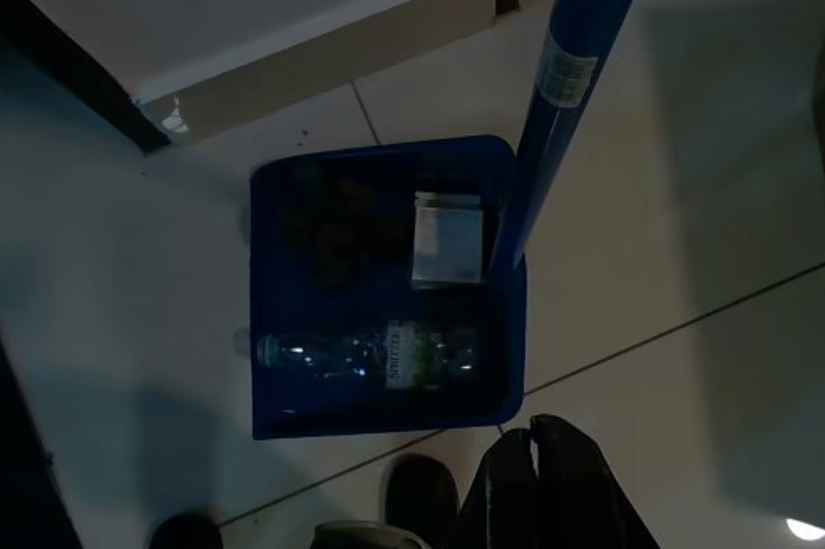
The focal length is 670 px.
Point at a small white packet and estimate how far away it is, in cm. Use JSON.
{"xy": [445, 236], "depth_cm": 64.9}
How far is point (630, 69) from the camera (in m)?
0.700
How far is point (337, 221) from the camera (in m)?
0.589
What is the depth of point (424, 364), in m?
0.609
